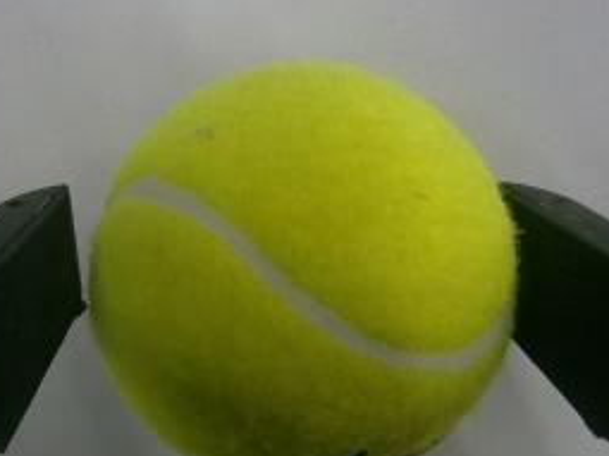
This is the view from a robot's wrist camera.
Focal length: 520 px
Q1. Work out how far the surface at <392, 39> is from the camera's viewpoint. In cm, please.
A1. Around 12cm.

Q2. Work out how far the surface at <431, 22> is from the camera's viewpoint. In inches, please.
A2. It's 5in away.

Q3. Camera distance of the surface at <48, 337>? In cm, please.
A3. Around 8cm.

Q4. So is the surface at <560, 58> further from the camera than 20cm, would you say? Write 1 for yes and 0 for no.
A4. 0

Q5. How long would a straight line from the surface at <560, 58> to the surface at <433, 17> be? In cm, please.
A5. Estimated: 3cm.

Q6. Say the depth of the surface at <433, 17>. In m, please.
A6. 0.12m or so.

